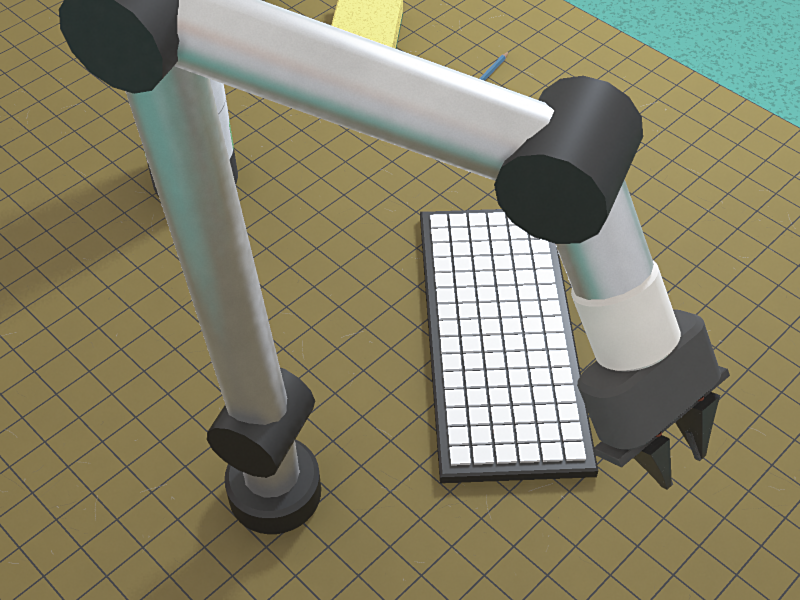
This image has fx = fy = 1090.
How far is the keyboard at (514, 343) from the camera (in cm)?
97.6
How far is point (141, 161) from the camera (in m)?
1.142
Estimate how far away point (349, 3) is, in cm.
125.7
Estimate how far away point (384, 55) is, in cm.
52.4
